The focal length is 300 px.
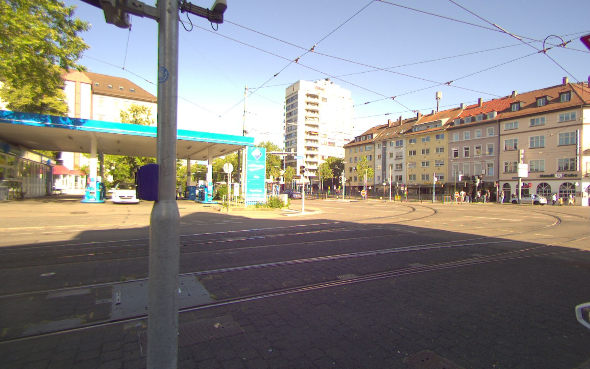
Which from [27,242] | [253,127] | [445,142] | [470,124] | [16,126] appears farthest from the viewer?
[445,142]

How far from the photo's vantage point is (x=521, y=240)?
8.28m

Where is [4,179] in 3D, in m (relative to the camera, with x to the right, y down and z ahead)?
(-18.81, -0.44, 19.41)

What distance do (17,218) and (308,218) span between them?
12.0 m

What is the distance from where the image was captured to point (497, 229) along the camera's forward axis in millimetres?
10479

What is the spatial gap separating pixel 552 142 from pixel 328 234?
56173mm

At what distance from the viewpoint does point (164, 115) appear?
1.68m

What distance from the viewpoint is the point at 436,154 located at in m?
65.5

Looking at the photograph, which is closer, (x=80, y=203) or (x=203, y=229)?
(x=203, y=229)

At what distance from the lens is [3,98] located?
141 ft

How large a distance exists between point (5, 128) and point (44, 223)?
43.2ft

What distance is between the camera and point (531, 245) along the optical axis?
756 centimetres

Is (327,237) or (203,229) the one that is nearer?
(327,237)

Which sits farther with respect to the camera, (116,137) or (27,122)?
(116,137)

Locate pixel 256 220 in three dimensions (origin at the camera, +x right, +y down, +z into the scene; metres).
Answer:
(-1.76, 1.37, 12.97)

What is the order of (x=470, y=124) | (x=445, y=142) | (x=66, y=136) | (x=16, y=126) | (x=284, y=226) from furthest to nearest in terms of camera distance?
(x=445, y=142) > (x=470, y=124) > (x=66, y=136) > (x=16, y=126) > (x=284, y=226)

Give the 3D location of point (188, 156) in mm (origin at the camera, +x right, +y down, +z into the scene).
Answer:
(-12115, -3264, 33719)

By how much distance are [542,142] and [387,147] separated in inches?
1302

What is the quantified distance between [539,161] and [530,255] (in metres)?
55.7

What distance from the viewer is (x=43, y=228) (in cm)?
1015

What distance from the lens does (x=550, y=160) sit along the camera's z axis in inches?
1893

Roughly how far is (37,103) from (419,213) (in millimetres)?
55824

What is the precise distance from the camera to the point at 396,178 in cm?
7472
